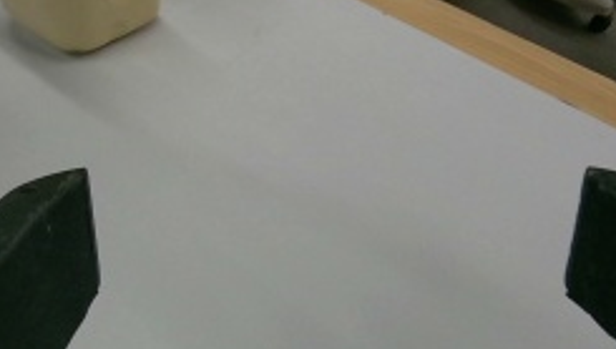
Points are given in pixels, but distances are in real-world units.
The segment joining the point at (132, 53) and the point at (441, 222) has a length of 216 mm.
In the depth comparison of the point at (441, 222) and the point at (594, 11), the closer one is the point at (441, 222).
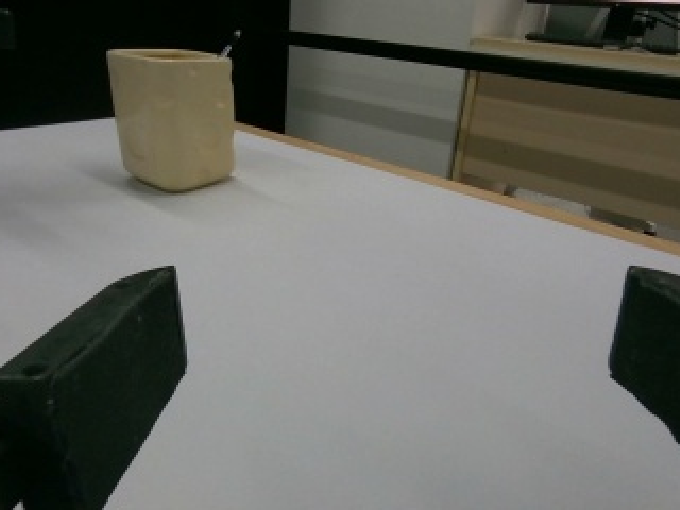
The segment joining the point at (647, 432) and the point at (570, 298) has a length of 110 mm.
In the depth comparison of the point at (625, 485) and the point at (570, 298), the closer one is the point at (625, 485).
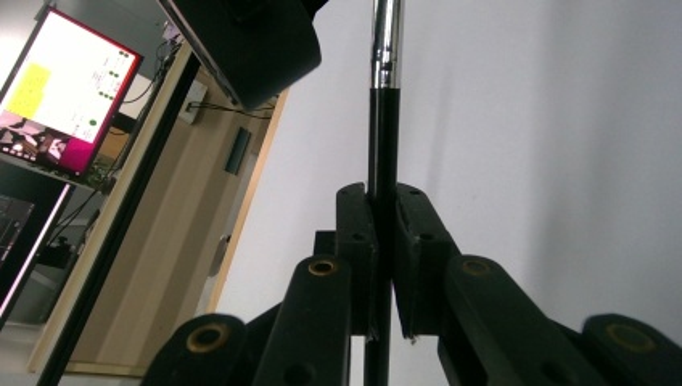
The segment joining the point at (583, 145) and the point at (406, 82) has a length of 145 mm.
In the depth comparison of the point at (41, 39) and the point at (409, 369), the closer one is the point at (409, 369).
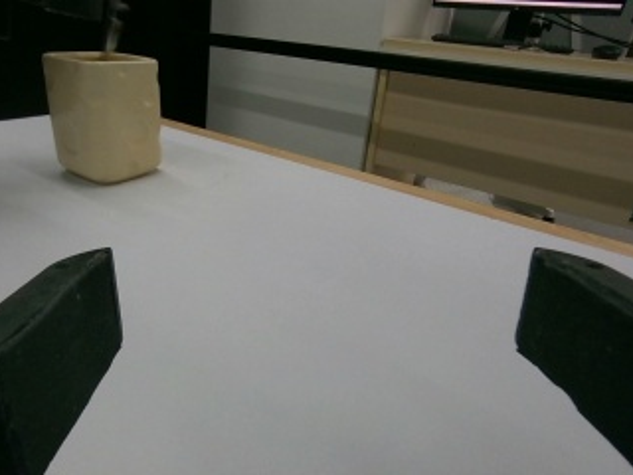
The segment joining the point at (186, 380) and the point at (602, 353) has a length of 167 mm.
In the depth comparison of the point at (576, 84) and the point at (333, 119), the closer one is the point at (576, 84).
